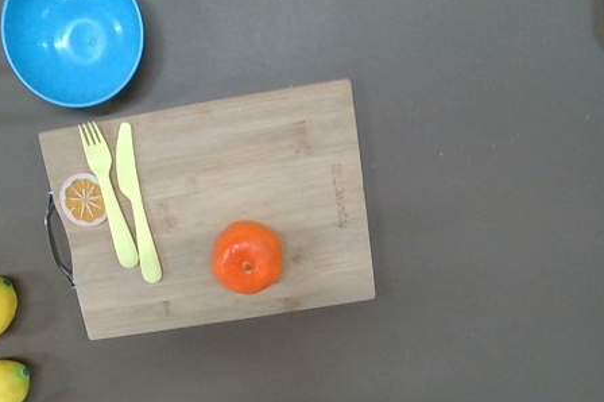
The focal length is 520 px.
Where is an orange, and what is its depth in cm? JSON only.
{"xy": [247, 254], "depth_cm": 50.7}
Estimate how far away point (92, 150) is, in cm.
54.0
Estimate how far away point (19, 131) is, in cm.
55.5
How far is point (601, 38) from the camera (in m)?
0.518
